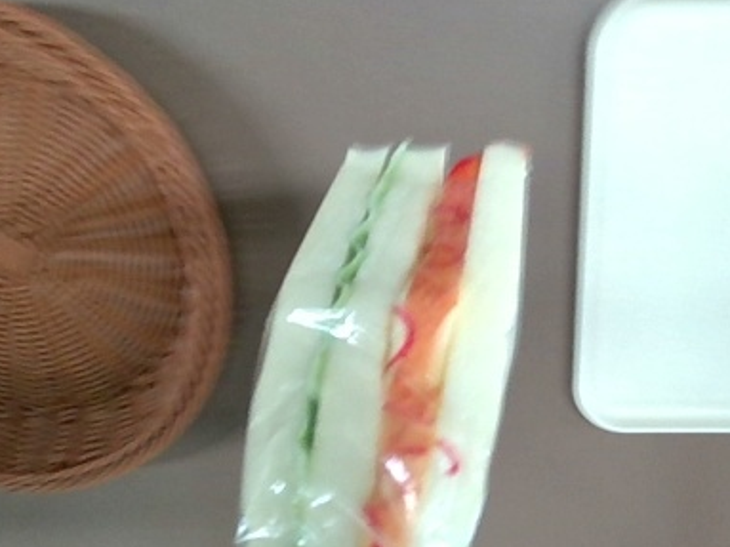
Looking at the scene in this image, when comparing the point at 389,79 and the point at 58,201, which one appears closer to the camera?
the point at 389,79

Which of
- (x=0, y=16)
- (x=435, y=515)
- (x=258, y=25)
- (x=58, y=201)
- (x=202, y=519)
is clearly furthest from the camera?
(x=202, y=519)

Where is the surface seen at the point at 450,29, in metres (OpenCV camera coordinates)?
(0.049, -0.136, 0.419)

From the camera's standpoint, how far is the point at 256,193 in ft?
1.517

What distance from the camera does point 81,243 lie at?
47.5 cm

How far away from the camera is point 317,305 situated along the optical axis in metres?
0.155

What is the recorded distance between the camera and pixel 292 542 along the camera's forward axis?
130mm

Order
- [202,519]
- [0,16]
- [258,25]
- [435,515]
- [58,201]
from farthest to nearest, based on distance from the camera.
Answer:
[202,519]
[58,201]
[258,25]
[0,16]
[435,515]

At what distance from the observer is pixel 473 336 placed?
14.9 cm

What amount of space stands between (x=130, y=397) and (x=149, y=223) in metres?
0.116

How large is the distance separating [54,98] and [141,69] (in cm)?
5.1

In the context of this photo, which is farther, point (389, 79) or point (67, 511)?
point (67, 511)

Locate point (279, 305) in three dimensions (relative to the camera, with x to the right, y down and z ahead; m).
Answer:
(-0.018, 0.007, 0.157)

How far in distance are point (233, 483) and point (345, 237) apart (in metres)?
0.398

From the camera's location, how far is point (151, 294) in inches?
18.76

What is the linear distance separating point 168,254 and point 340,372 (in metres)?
0.344

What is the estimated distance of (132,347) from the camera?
1.609ft

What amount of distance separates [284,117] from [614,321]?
0.235m

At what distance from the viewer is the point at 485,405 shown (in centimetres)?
14.3

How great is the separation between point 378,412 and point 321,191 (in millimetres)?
328

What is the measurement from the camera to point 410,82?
431mm

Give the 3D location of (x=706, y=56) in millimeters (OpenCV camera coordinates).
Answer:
(189, -121, 399)

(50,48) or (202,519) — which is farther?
(202,519)
